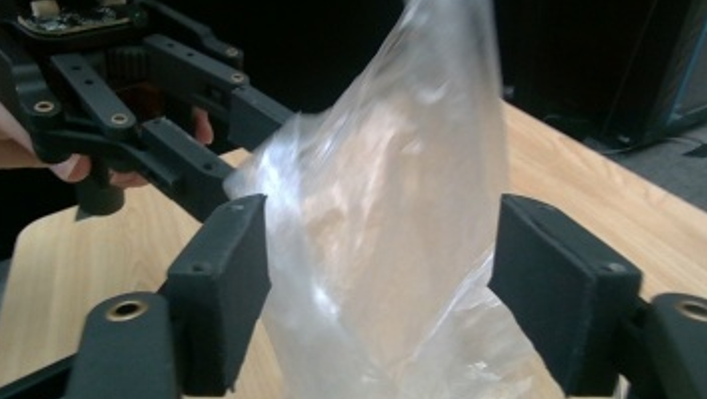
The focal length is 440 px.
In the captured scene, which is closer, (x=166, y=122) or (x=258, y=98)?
(x=166, y=122)

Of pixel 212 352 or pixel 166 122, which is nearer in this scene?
pixel 212 352

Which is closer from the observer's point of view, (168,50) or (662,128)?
(168,50)

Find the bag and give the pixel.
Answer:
[404, 210]

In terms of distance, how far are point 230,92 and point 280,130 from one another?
0.032m

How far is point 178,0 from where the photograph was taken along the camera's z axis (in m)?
0.859

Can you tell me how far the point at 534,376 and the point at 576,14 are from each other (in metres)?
1.262

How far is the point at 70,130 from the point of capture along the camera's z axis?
0.140 m

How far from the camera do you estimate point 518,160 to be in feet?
1.534

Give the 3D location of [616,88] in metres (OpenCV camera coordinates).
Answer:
(0.759, -0.321, 1.260)

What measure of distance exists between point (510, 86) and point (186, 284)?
162.3 cm

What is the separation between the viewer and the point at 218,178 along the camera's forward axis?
0.448 feet

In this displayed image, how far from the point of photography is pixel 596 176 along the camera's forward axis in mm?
431

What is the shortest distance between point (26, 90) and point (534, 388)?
30.8cm

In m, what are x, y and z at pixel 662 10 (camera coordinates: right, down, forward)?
(0.776, -0.475, 1.096)

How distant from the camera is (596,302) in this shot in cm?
7.1

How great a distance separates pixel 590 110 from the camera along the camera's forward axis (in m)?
1.354

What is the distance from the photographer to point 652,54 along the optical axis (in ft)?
3.852
